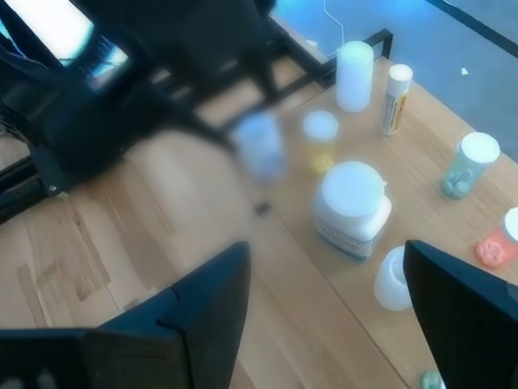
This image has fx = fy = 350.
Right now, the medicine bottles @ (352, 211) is 107 mm from the gripper tips.
